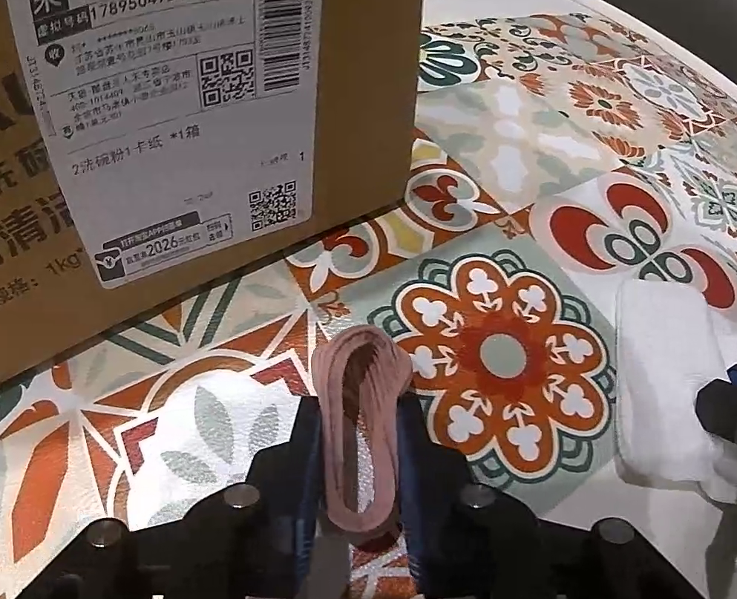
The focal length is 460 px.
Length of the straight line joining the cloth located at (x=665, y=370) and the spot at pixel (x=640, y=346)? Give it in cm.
1.3 cm.

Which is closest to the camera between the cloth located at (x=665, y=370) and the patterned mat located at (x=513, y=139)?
The cloth.

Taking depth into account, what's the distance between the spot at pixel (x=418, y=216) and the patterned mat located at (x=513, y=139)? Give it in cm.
7.9 cm.

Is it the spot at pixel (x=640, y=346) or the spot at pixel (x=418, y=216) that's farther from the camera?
The spot at pixel (x=418, y=216).

